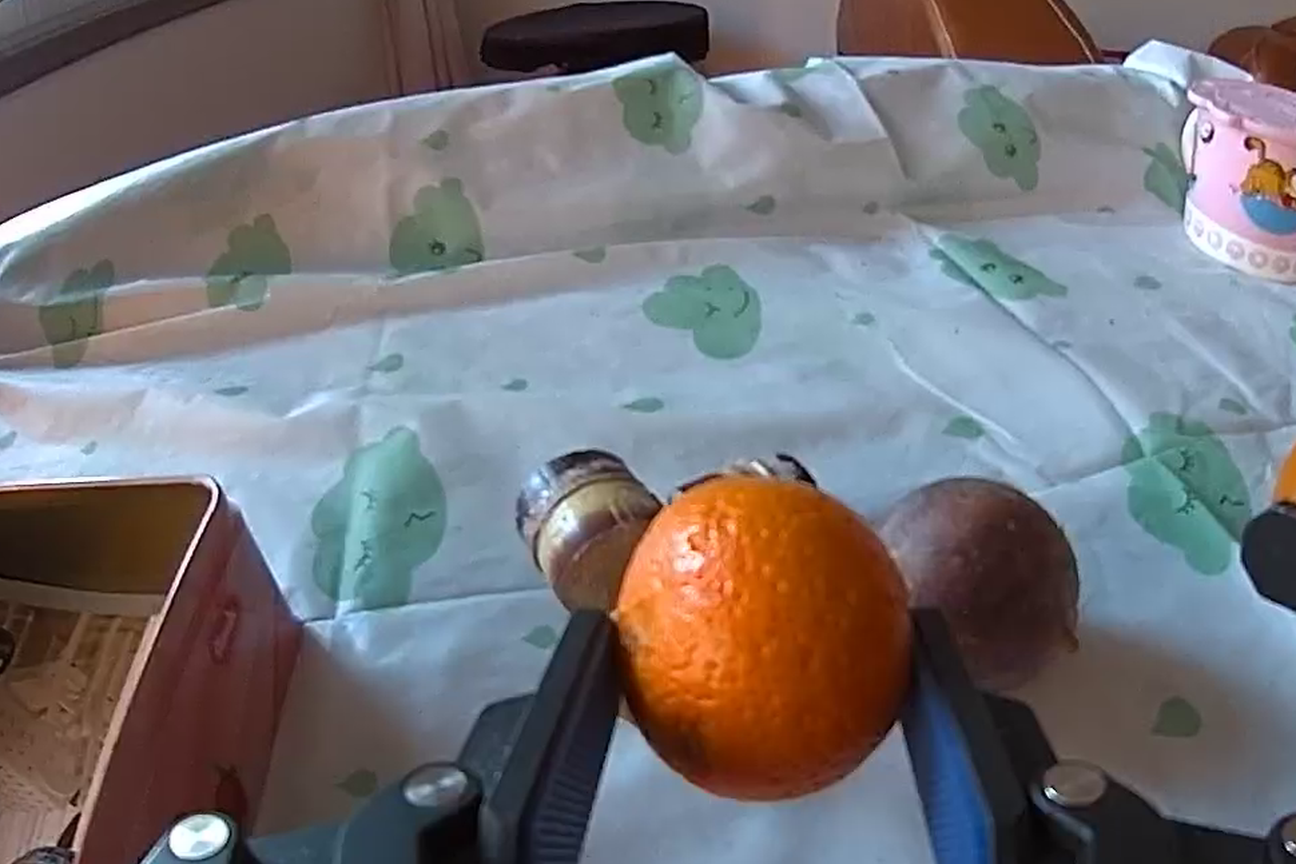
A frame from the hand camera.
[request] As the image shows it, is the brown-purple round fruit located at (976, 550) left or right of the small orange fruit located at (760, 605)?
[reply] right
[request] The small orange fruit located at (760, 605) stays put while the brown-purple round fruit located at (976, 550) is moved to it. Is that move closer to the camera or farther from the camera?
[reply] closer
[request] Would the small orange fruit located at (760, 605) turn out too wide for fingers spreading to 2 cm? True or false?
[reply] true
